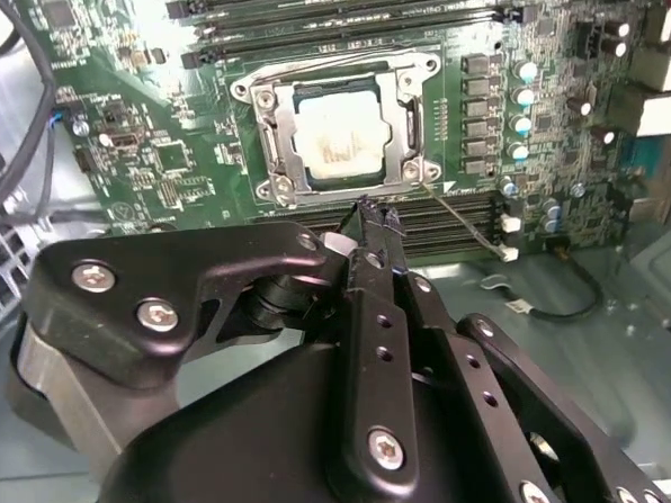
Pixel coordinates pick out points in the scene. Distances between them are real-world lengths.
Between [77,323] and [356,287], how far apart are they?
0.058 meters

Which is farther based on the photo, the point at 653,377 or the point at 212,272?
the point at 653,377

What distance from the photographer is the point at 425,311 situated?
111mm

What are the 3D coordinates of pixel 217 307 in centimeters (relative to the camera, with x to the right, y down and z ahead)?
(-2.5, 1.2, 9.3)

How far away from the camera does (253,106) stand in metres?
0.227

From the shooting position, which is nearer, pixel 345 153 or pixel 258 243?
pixel 258 243

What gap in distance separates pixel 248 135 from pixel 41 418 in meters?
0.181

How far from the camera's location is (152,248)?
8.2cm

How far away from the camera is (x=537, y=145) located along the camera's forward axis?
237mm

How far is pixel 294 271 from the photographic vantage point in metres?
0.105

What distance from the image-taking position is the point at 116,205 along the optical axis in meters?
0.257

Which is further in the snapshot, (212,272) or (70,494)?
(70,494)

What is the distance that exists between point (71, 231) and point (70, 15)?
0.444ft

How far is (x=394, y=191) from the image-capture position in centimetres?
25.0

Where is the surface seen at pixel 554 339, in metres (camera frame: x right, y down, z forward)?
(0.110, 0.044, 0.222)

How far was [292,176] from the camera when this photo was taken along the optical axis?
0.788 feet

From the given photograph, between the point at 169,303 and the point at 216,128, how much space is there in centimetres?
17.9

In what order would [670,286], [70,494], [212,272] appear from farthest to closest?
[670,286] > [70,494] > [212,272]

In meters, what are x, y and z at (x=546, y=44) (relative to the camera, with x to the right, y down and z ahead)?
(0.100, -0.098, 0.209)

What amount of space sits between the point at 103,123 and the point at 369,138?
0.138 meters

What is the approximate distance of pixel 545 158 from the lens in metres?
0.240

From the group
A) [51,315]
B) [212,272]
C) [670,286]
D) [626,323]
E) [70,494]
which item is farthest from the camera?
[626,323]

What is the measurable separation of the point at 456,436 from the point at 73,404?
62 mm
